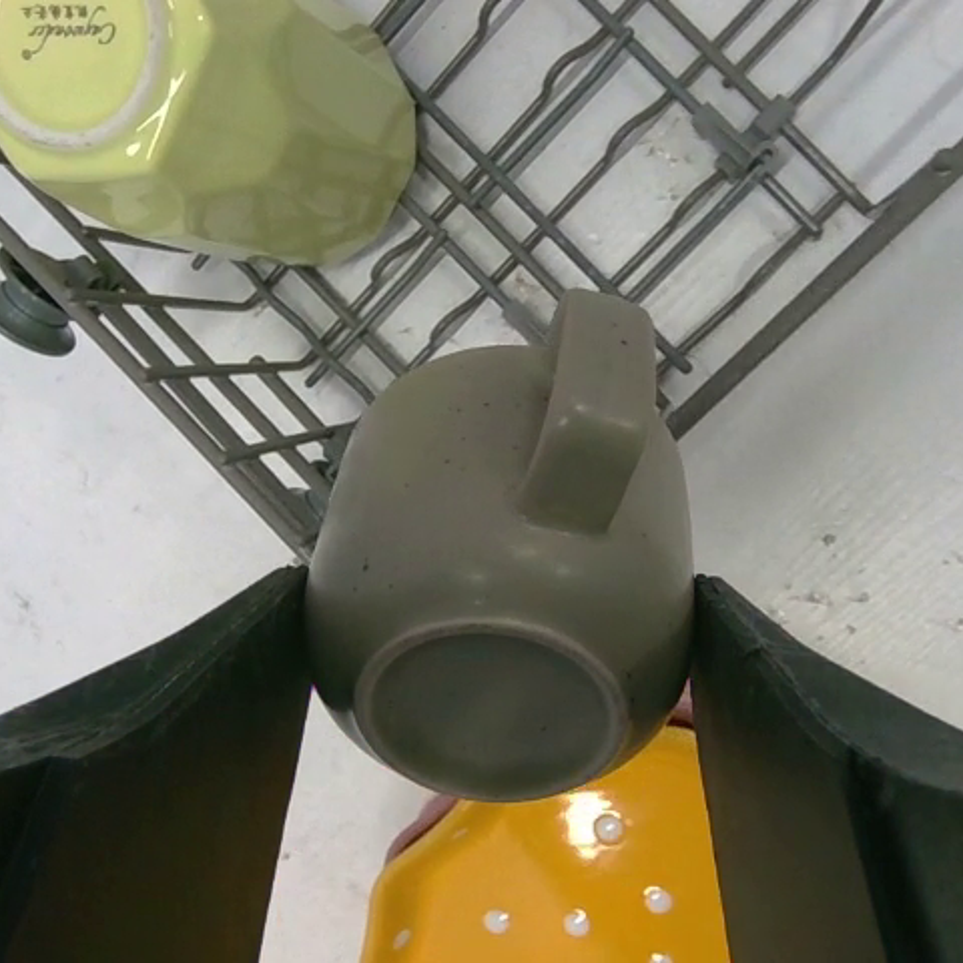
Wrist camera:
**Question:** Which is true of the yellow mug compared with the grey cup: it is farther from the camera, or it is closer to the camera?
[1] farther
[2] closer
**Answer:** 1

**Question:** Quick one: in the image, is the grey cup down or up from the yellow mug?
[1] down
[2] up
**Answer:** 1

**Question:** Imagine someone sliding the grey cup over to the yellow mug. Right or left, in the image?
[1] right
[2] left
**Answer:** 2

